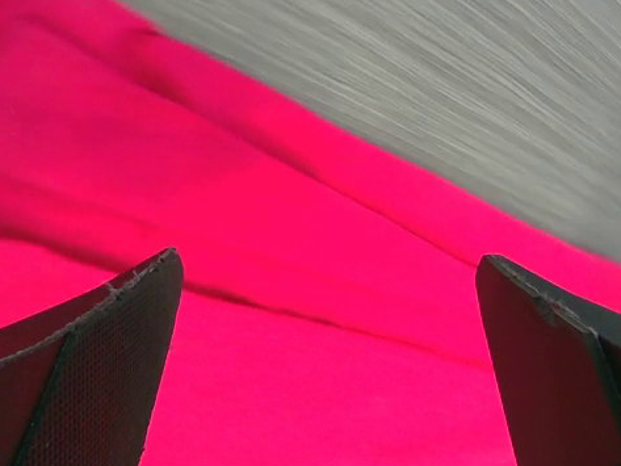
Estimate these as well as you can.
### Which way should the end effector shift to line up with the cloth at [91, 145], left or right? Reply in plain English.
Left, I think.

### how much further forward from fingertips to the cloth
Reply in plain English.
Approximately 62 mm.

